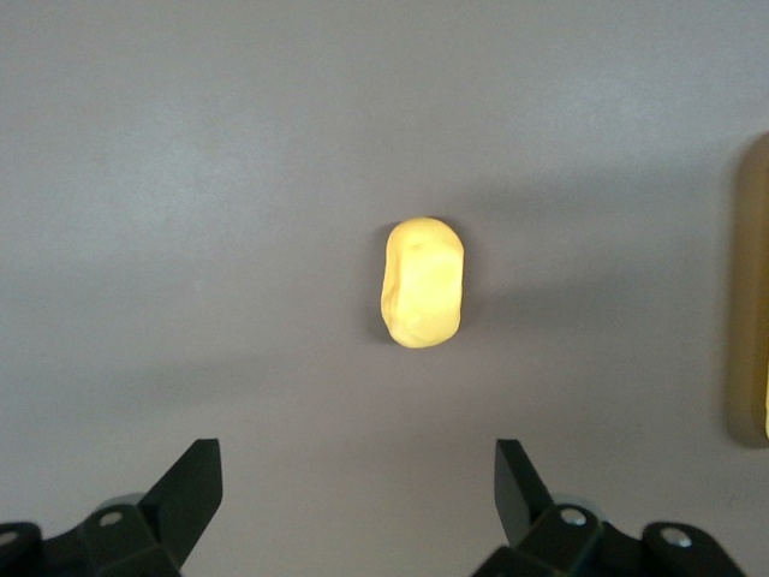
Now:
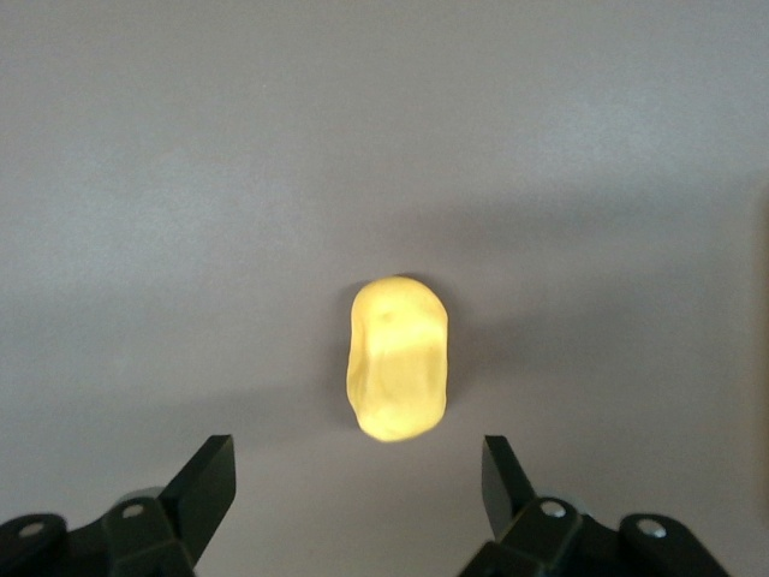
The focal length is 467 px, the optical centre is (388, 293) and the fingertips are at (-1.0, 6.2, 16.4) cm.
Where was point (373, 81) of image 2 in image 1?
[408, 56]
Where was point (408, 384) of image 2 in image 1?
[431, 301]
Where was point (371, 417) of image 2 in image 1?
[401, 327]
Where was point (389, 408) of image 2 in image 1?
[416, 319]
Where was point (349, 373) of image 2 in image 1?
[383, 292]
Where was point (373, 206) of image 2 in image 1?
[406, 160]
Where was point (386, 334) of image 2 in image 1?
[415, 261]
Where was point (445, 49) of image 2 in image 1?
[469, 30]
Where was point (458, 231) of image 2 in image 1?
[476, 189]
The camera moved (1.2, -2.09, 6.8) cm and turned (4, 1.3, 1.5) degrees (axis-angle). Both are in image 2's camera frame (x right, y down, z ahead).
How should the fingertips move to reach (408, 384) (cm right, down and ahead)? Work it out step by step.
Same point in image 1: (431, 301)
Lens distortion: small
With the camera's turn undone = (431, 301) rotated by (-4, -1.3, -1.5) degrees = (421, 333)
Disparity in y = 333 − 384 = -51 px
Pixels from centre = 333 − 293 = 40 px
Depth = (focal length × move down − pixels from centre × move ahead) / disparity = (467 × (-2.09) − 40 × 6.8) / (-51) = (-976.03 − 272) / (-51) = -1248.03 / (-51) = 24.5 cm
Right of the camera = (x − centre x) × depth / focal length = (408 − 388) × 24.5 / 467 = 1.0 cm
Down from the camera = (y − centre y) × depth / focal length = (384 − 293) × 24.5 / 467 = 4.8 cm
Offset = (right, down, depth) − fingertips = (1.0, 4.8, 24.5) − (-1.0, 6.2, 16.4) = (2.0, -1.4, 8.1) cm
Between the fingers? no
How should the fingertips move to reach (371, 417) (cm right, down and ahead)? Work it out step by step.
Same point in image 1: (401, 327)
Lens distortion: small
With the camera's turn undone = (401, 327) rotated by (-4, -1.3, -1.5) degrees = (392, 360)
Disparity in y = 360 − 417 = -57 px
Pixels from centre = 360 − 293 = 67 px
Depth = (focal length × move down − pixels from centre × move ahead) / disparity = (467 × (-2.09) − 67 × 6.8) / (-57) = (-976.03 − 455.6) / (-57) = -1431.63 / (-57) = 25.1 cm
Right of the camera = (x − centre x) × depth / focal length = (371 − 388) × 25.1 / 467 = -0.9 cm
Down from the camera = (y − centre y) × depth / focal length = (417 − 293) × 25.1 / 467 = 6.7 cm
Offset = (right, down, depth) − fingertips = (-0.9, 6.7, 25.1) − (-1.0, 6.2, 16.4) = (0.1, 0.5, 8.7) cm
Between the fingers? no
